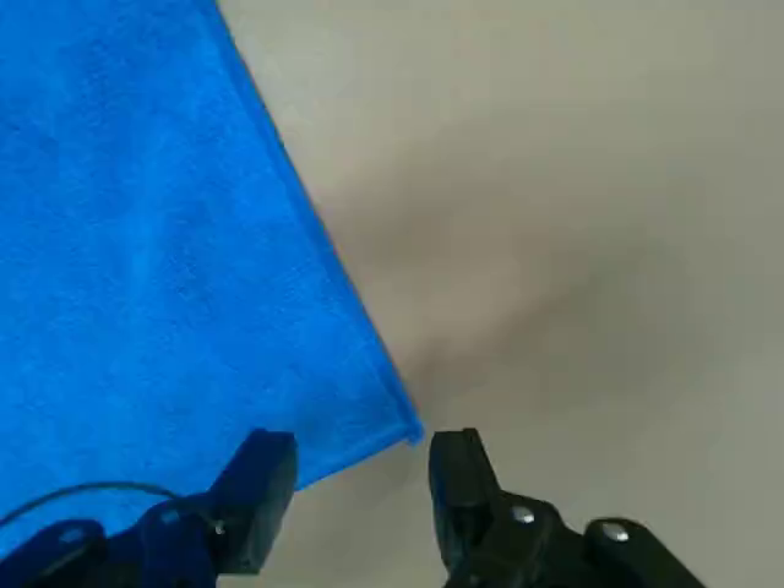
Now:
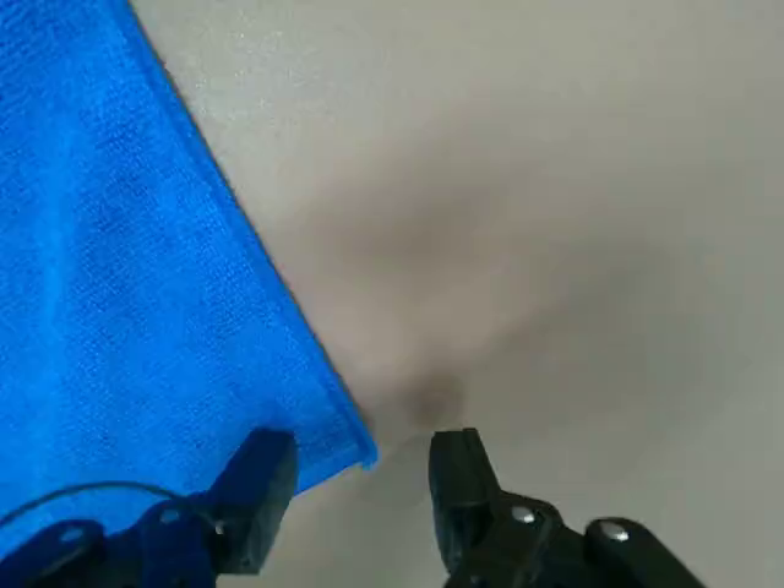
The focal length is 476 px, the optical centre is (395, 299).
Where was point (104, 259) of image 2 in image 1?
[188, 248]
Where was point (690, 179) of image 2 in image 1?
[715, 191]
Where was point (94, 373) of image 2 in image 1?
[172, 351]
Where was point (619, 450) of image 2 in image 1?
[639, 433]
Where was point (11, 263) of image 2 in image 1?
[104, 250]
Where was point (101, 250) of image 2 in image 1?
[185, 240]
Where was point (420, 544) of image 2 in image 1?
hidden
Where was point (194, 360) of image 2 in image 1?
[262, 342]
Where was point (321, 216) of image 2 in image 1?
[384, 215]
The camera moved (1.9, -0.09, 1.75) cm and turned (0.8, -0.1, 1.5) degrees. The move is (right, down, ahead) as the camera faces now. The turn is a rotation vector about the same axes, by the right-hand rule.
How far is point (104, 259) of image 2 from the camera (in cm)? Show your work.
Match in image 1: (188, 248)
Lens distortion: small
With the camera's turn undone = (188, 248) rotated by (-0.8, 0.1, -1.5) degrees = (188, 260)
Parallax in x = 188 - 104 = 84 px
Pixels from centre = 188 - 395 = -207 px
Depth = (focal length × move right - pixels from centre × move ahead) / parallax = (476 × 1.9 - (-207) × 1.75) / 84 = (904.4 - (-362.25)) / 84 = 1266.65 / 84 = 15.1 cm
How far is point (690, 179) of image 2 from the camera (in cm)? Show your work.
Match in image 1: (715, 191)
Lens distortion: small
With the camera's turn undone = (715, 191) rotated by (-0.8, 0.1, -1.5) degrees = (712, 190)
Parallax in x = 712 - 690 = 22 px
Pixels from centre = 712 - 395 = 317 px
Depth = (focal length × move right - pixels from centre × move ahead) / parallax = (476 × 1.9 - 317 × 1.75) / 22 = (904.4 - 554.75) / 22 = 349.65 / 22 = 15.9 cm
